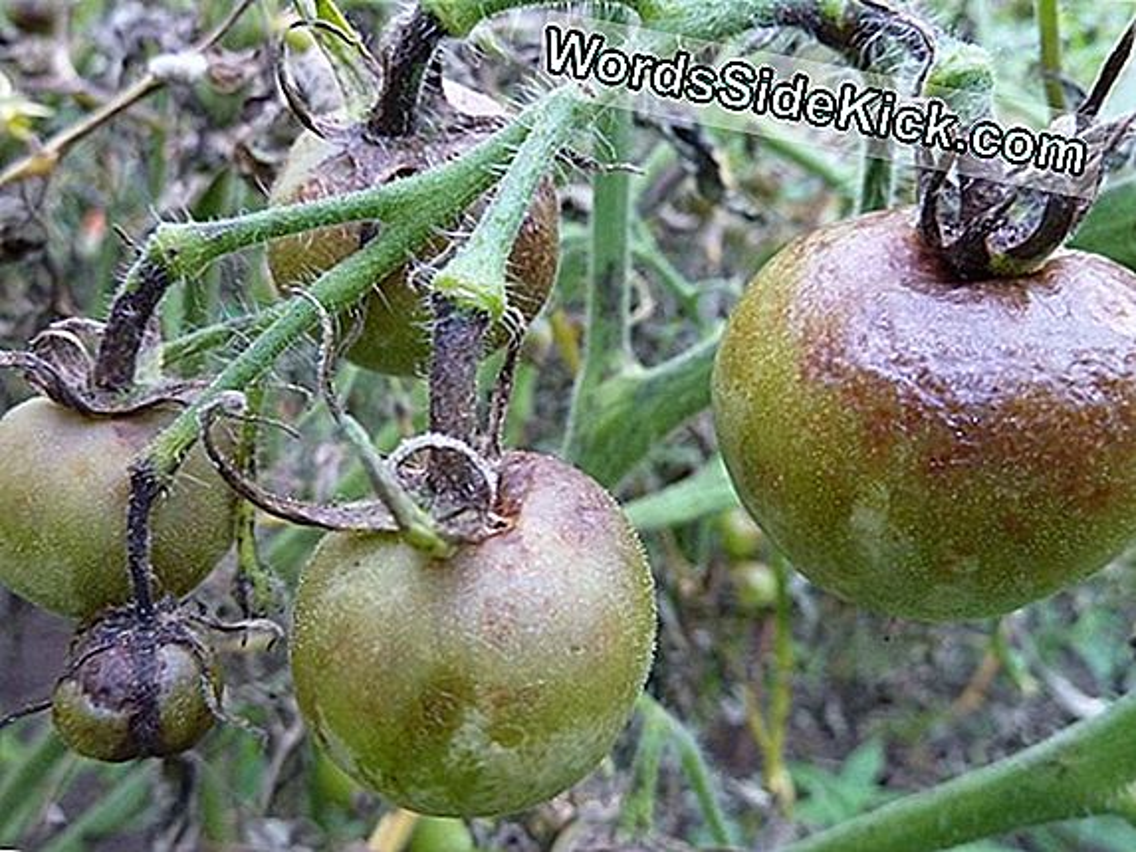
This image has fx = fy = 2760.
- How long is the tomato stem located at (345, 276) at its longest point in inches?
- Approximately 2.8 in.
- Can u tell how long the plant branch located at (262, 228) is
Answer in inches.
- Approximately 2.6 in.
- Quick check: width of the blighted tomato located at (478, 648) in inches?
- Approximately 1.9 in.
